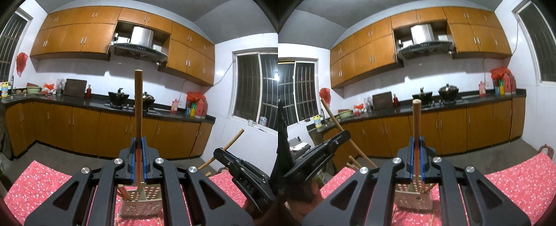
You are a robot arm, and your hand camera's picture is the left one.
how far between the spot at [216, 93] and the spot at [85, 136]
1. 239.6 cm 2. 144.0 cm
1.
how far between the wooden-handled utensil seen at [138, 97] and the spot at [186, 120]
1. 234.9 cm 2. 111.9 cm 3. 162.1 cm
3.
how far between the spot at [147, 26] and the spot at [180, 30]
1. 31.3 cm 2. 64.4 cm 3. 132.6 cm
2.
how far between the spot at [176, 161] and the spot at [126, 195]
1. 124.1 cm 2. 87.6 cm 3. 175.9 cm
3.
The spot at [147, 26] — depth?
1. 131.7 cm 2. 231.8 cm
1.
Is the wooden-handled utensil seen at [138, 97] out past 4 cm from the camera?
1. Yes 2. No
1.
